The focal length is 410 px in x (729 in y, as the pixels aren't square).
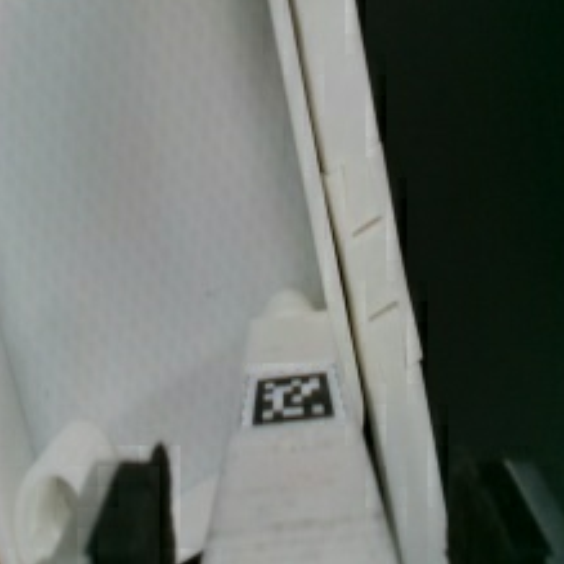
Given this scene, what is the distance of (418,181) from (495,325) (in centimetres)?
5.3

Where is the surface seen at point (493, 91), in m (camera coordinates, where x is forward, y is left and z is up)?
(0.177, -0.092, 0.047)

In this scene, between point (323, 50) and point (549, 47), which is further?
point (549, 47)

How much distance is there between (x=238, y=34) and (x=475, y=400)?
143mm

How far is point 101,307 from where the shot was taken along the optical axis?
0.184 metres

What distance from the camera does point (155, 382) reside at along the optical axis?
18.8cm

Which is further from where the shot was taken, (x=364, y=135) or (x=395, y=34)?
(x=395, y=34)

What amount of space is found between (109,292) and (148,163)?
0.037 metres

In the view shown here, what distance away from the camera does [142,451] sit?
0.628 feet

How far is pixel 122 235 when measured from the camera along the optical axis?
0.181 meters

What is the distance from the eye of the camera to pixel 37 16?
17.1cm

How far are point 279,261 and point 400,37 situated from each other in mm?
76

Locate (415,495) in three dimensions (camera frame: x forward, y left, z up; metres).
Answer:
(0.166, -0.055, -0.049)

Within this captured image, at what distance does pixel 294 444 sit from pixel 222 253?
10.3 centimetres

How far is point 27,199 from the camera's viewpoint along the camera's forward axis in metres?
0.179

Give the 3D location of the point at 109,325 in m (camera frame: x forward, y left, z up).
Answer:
(0.185, 0.078, -0.011)

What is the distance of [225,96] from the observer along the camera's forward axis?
17.5 centimetres

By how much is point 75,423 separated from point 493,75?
0.206 meters

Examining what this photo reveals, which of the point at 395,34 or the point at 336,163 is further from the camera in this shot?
the point at 395,34

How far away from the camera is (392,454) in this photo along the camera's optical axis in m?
0.165

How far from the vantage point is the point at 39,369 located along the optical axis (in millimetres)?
187
